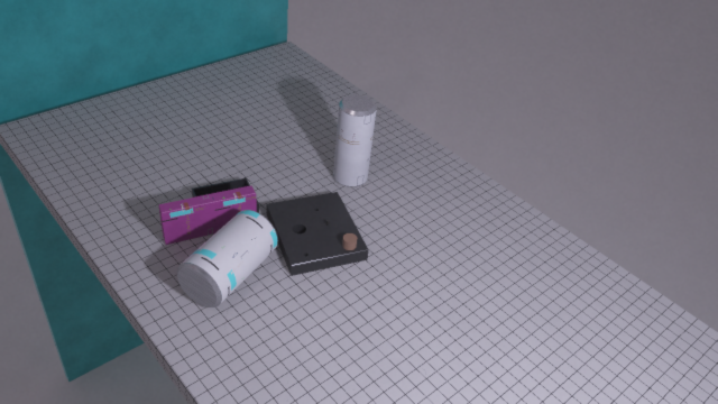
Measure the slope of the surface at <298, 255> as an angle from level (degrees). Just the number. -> 1
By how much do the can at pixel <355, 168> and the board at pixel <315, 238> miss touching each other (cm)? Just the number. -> 3.5
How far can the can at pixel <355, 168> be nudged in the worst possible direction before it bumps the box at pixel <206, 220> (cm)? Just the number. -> 14.5
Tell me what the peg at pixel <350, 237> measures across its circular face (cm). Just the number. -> 1.8
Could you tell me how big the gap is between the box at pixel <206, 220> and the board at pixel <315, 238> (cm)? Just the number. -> 1.8
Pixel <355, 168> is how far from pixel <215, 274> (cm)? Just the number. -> 29.4
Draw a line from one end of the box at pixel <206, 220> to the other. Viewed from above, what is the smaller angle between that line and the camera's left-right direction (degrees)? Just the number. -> 25
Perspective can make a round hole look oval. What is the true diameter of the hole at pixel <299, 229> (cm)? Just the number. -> 1.9
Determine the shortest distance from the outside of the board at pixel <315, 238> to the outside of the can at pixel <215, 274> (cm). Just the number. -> 1.0
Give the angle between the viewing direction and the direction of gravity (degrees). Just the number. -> 50
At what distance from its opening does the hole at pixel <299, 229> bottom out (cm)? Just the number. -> 1.1
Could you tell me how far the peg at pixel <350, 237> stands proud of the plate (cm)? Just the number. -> 1.4
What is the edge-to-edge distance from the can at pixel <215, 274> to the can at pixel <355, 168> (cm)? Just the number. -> 17.6
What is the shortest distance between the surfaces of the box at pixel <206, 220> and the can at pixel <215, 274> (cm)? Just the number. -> 2.0
